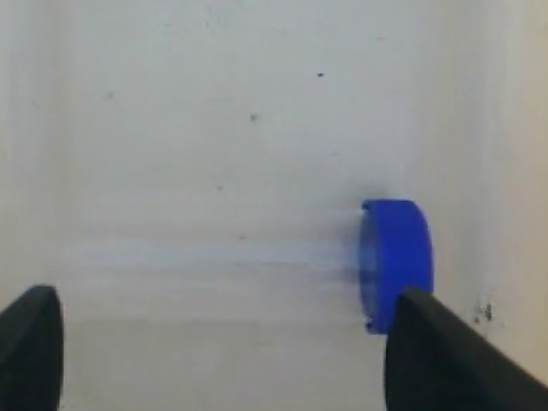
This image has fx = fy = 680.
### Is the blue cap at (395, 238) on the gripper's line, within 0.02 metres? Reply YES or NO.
NO

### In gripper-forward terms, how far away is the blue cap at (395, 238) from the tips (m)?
0.046

